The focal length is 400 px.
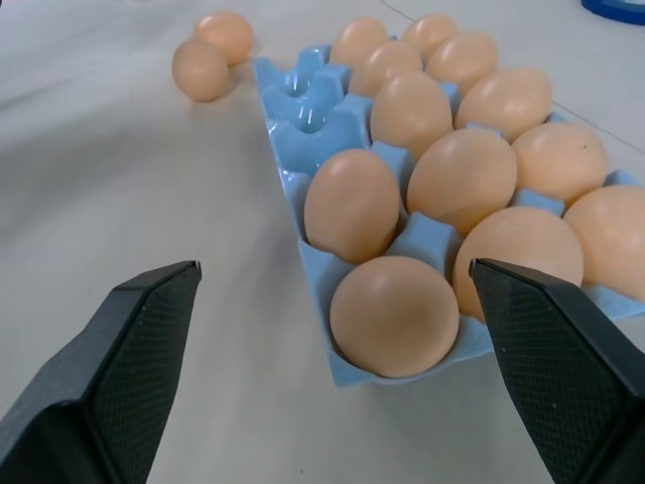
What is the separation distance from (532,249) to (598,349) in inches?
2.95

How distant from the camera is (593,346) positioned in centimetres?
6.1

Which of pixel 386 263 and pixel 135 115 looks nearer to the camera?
pixel 386 263

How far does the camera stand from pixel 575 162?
157mm

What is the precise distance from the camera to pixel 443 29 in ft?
0.825

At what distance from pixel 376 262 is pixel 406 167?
0.209 feet

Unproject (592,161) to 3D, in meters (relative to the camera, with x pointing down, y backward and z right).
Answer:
(-0.032, -0.157, 0.110)

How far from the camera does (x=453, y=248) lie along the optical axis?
0.481 feet

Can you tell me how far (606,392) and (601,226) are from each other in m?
0.104

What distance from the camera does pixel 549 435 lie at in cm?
6.9

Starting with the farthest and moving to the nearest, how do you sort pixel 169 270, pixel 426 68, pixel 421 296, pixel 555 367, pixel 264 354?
pixel 426 68, pixel 264 354, pixel 421 296, pixel 169 270, pixel 555 367

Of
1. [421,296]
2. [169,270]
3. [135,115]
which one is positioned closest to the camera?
[169,270]

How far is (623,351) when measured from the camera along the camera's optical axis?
0.060m

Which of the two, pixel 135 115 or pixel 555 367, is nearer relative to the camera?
pixel 555 367

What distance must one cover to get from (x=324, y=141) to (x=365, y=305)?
11.6 centimetres

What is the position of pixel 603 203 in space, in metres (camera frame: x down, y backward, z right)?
(-0.014, -0.143, 0.104)

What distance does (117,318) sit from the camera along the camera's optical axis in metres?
0.067

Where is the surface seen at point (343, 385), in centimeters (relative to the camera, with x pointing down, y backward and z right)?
(4.2, -11.6, 0.8)

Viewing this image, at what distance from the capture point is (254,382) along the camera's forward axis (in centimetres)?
15.1

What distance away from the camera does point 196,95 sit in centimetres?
29.3

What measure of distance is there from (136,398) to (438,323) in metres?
0.083

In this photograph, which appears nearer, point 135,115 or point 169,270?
point 169,270

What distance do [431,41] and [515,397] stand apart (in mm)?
235
